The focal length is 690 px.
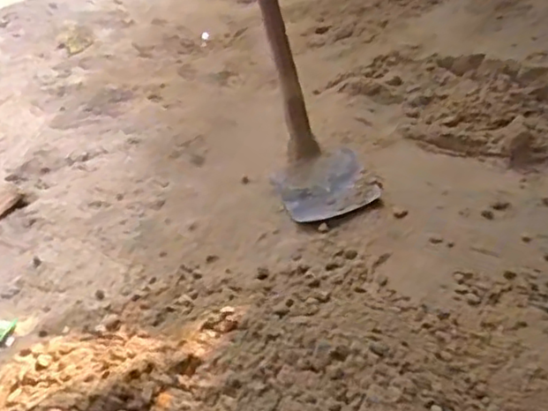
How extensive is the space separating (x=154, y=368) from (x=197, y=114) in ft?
2.687

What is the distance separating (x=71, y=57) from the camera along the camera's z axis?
1846 mm

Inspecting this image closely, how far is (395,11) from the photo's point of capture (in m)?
2.059

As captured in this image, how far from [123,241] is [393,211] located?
18.39 inches

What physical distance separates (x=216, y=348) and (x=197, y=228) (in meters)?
0.341

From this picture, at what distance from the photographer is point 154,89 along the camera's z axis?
5.441 feet

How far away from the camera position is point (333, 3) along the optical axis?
2.098 m

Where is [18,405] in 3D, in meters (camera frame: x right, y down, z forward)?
(-0.323, 0.252, 0.871)

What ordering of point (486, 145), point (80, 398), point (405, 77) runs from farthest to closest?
point (405, 77)
point (486, 145)
point (80, 398)

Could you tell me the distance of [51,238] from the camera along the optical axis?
1191mm

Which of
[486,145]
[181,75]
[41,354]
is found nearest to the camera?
[41,354]

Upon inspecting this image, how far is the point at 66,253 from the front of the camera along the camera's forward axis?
1159 mm

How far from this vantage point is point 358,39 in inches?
74.02

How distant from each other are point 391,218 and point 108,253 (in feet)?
1.587

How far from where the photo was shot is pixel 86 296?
1076mm

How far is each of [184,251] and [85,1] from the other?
1.340m

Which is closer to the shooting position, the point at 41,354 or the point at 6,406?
the point at 6,406

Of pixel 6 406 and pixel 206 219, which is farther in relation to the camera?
pixel 206 219

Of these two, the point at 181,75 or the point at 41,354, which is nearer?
the point at 41,354

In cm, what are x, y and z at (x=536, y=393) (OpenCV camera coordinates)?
(32.7, 23.5, 85.8)

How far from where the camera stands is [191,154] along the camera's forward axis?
4.713 feet

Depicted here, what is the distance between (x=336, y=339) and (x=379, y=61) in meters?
0.955

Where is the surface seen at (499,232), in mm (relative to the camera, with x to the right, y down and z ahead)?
(366, 44, 1119)
